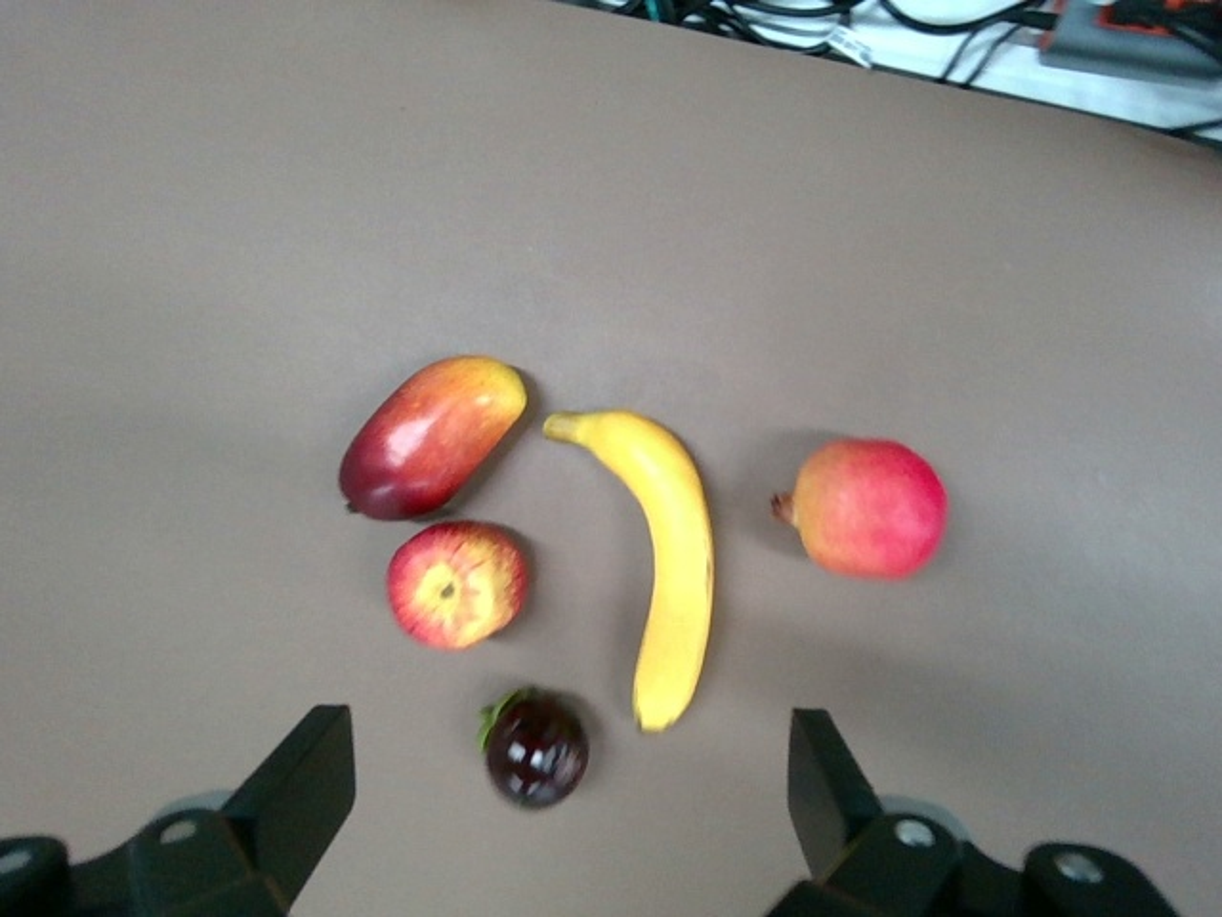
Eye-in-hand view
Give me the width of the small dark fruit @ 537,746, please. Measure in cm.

About 5.7 cm, judging by the image.

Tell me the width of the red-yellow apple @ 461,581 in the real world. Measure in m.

0.076 m, roughly.

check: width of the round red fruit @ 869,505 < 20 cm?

yes

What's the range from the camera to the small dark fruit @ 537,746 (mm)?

402 mm, roughly.

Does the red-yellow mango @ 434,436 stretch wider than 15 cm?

no

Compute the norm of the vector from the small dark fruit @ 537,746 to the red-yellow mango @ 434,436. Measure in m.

Roughly 0.178 m.

